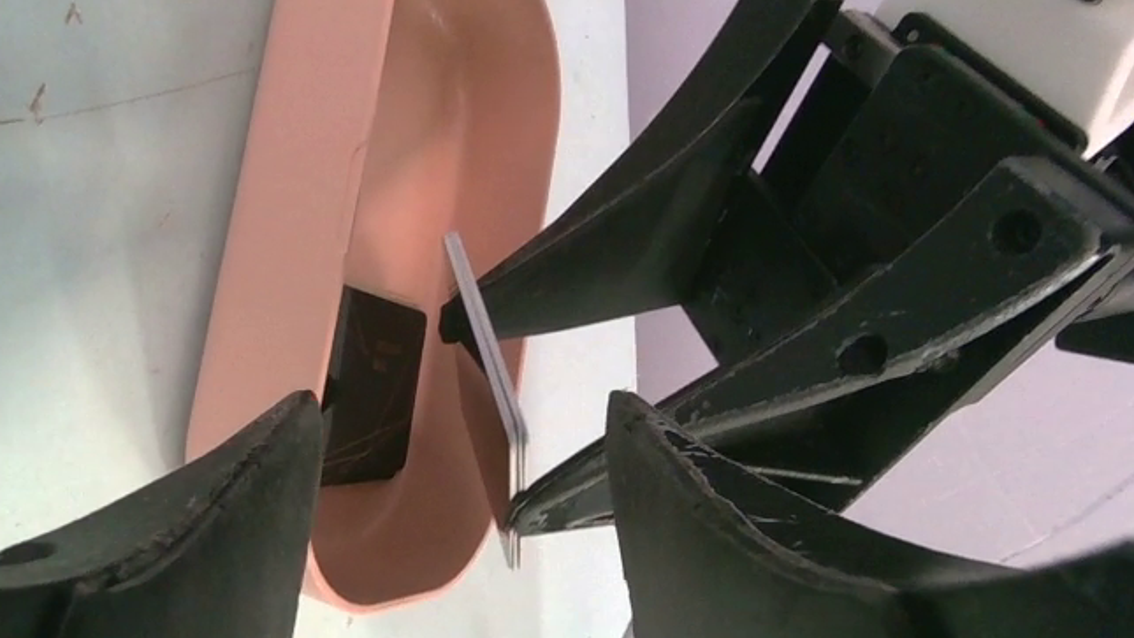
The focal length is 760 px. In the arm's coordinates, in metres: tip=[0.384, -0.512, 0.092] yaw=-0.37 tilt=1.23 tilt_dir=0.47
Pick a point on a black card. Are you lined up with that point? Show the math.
Black card: at (375, 385)
Where the gripper would land, going straight down: (192, 377)
Error right in the image ≈ 0.061 m
Error up in the image ≈ -0.012 m
Image right, in the arm's axes = (cos(yaw), sin(yaw)) = (cos(-0.37), sin(-0.37)) = (0.932, -0.362)
Image up, in the arm's axes = (-sin(yaw), cos(yaw)) = (0.362, 0.932)
Move = error right × image right + error up × image up = 0.061 × (0.932, -0.362) + (-0.012) × (0.362, 0.932) = (0.053, -0.033) m
Goal = tip + move = (0.384, -0.512) + (0.053, -0.033) = (0.437, -0.545) m
Length of the move = √(0.053² + (-0.033)²) = 0.062 m
Lined up (within 0.02 m)? 0.062 ≥ 0.02, so no
